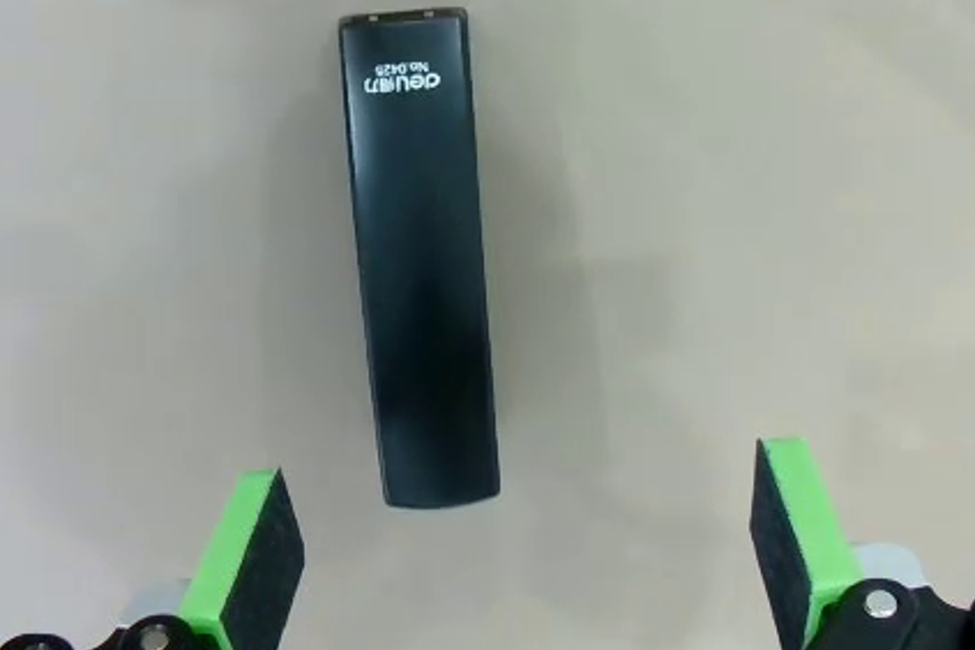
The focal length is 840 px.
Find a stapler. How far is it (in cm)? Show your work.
Location: (418, 252)
Edge pixels: (402, 13), (436, 508)
Size in pixels = √((436 - 402)² + (508 - 13)²) = 496 px
True size ≈ 11.2 cm
Distance from the camera = focal length · true size / size in pixels = 840 · 11.2 / 496 = 19.0 cm
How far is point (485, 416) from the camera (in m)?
0.19
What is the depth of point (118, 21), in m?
0.21
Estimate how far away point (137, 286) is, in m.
0.23
